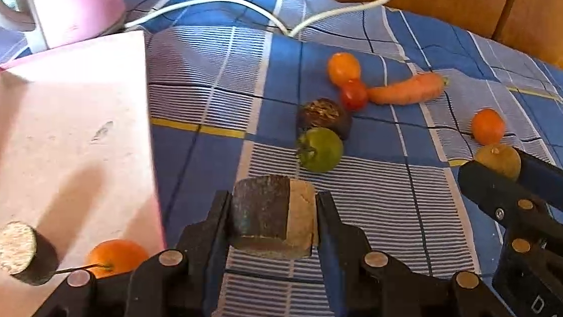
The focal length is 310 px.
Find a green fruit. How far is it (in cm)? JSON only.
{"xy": [320, 148], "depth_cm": 20.6}
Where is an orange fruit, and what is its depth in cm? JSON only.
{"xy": [119, 256], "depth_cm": 12.5}
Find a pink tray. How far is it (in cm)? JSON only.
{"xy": [52, 150], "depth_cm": 20.2}
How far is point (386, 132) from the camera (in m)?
0.26
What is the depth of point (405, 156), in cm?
24.4
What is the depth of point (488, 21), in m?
0.45
